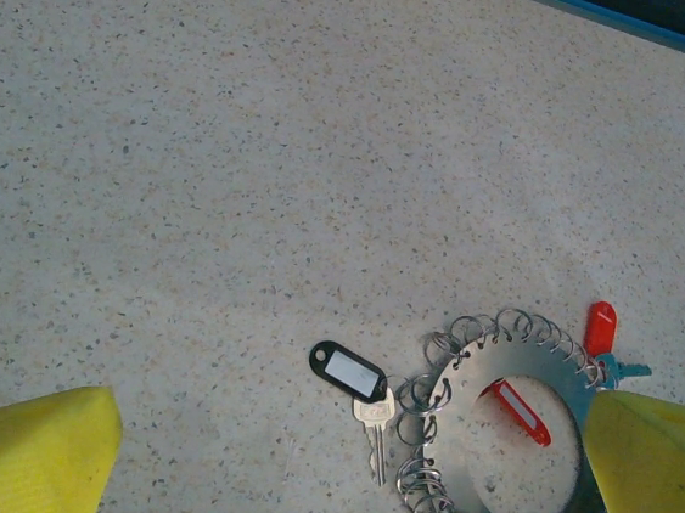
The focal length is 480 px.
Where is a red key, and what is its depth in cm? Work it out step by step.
Pixel: (599, 327)
Opposite edges: (585, 326), (616, 332)
Size in the image = √((616 − 585)² + (332 − 326)²) = 32 px
Physical size ≈ 2.3 cm
Depth = focal length × physical size ÷ size in the image = 480 × 2.3 ÷ 32 = 34.5 cm
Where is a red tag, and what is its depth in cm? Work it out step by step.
Pixel: (516, 407)
Opposite edges: (494, 383), (550, 442)
Size in the image = √((550 − 494)² + (442 − 383)²) = 81 px
Physical size ≈ 4.7 cm
Depth = focal length × physical size ÷ size in the image = 480 × 4.7 ÷ 81 = 27.9 cm
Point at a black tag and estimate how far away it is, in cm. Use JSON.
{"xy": [348, 370], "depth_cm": 27.1}
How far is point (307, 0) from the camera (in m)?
0.365
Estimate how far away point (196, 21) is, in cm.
32.7
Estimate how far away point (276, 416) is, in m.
0.253
